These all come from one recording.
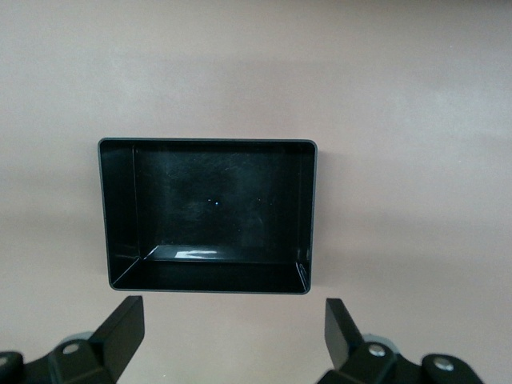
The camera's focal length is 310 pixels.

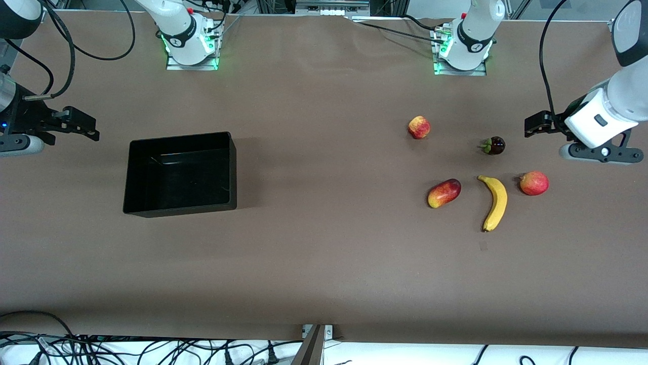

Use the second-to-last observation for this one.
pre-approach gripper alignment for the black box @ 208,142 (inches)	2.6 to the left, 4.0 up
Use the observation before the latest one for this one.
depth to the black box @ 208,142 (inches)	19.9
